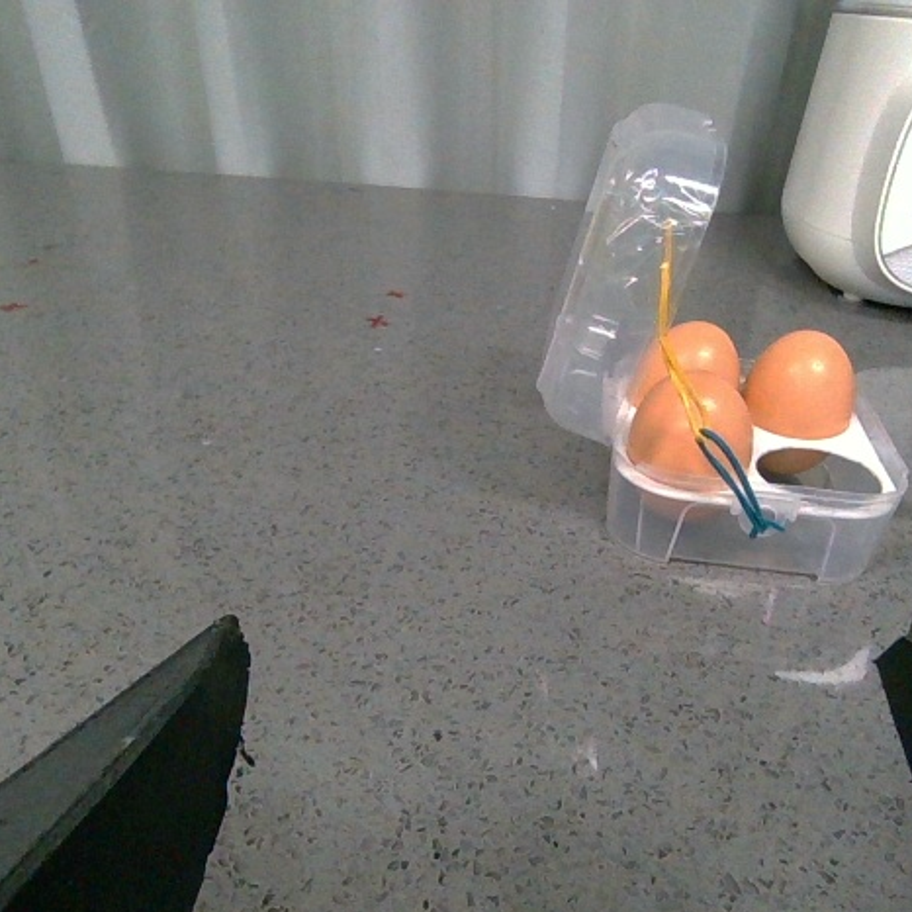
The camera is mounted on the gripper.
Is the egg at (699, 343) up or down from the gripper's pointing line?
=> down
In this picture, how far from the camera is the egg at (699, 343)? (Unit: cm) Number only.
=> 29.3
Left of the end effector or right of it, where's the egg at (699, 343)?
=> right
